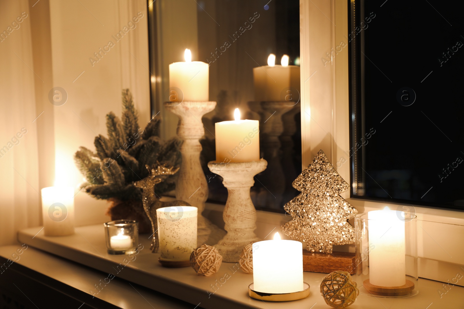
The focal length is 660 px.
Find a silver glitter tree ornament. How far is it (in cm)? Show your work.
Location: (320, 208)
Opposite edges: (318, 152), (322, 252)
Size in the image = √((322 − 318)² + (252 − 152)²) = 100 px
Real size ≈ 15.8 cm
Distance from the camera = focal length × real size / size in the image = 660 × 15.8 / 100 = 104.3 cm
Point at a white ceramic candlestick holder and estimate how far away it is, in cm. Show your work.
Location: (192, 164)
Opposite edges: (185, 101), (202, 243)
Size in the image = √((202 − 185)² + (243 − 101)²) = 143 px
Real size ≈ 26.7 cm
Distance from the camera = focal length × real size / size in the image = 660 × 26.7 / 143 = 123.2 cm
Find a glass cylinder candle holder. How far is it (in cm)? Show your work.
Location: (386, 253)
Opposite edges: (384, 209), (389, 297)
Size in the image = √((389 − 384)² + (297 − 209)²) = 88 px
Real size ≈ 12.5 cm
Distance from the camera = focal length × real size / size in the image = 660 × 12.5 / 88 = 93.8 cm
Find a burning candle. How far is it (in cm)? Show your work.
Location: (387, 248)
Opposite edges: (385, 207), (389, 286)
Size in the image = √((389 − 385)² + (286 − 207)²) = 79 px
Real size ≈ 11.1 cm
Distance from the camera = focal length × real size / size in the image = 660 × 11.1 / 79 = 92.7 cm
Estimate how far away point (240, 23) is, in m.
1.293
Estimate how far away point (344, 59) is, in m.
1.089
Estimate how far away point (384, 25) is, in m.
1.053
